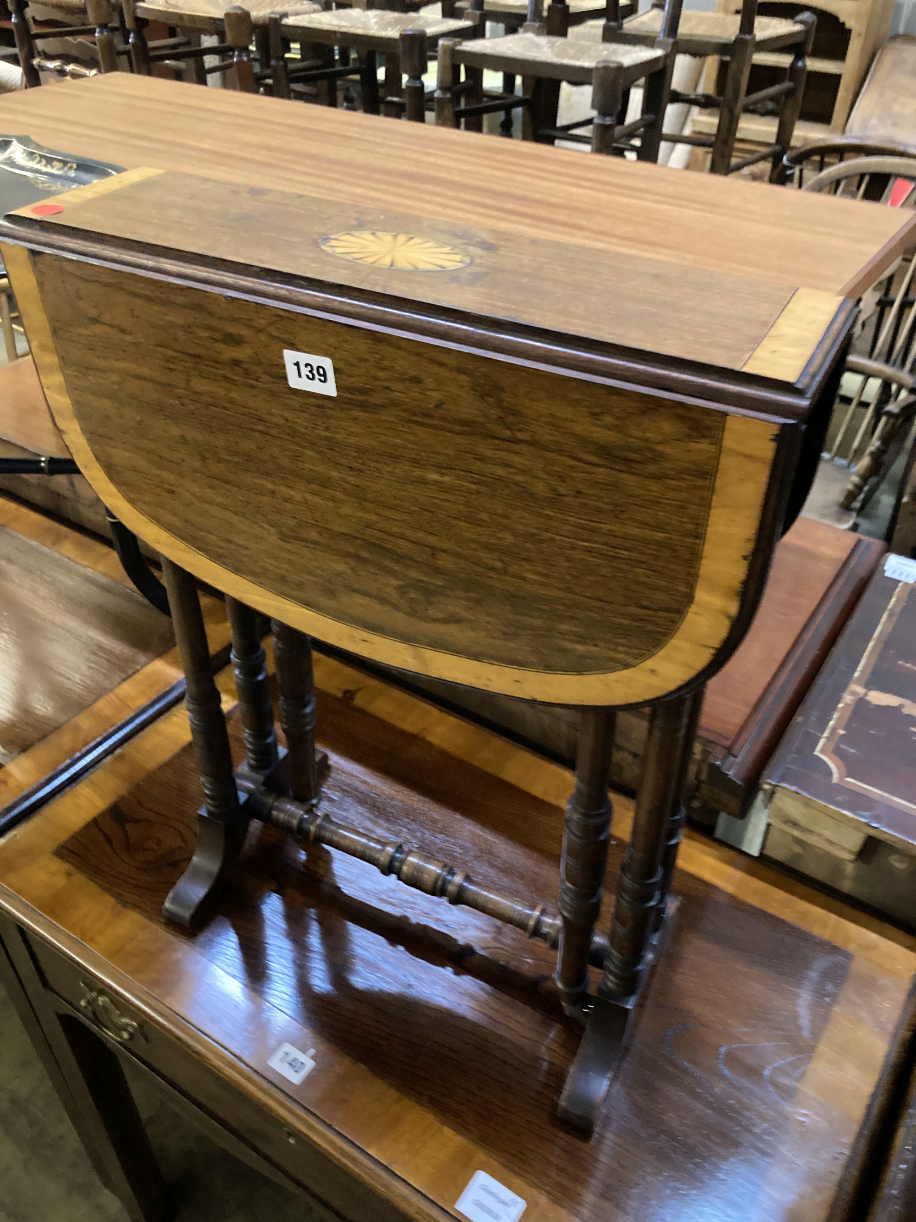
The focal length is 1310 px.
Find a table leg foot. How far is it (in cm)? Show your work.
Location: (606, 1041)
Opposite edges: (569, 1122), (674, 900)
Span in pixels = √((674 − 569)² + (1122 − 900)²) = 246 px
Real span ≈ 21.0 cm
Distance from the camera = focal length × real span ÷ span in pixels = 1310 × 21.0 ÷ 246 = 111.8 cm
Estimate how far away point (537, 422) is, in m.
0.832
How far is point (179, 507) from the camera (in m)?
1.033
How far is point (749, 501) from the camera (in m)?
0.797
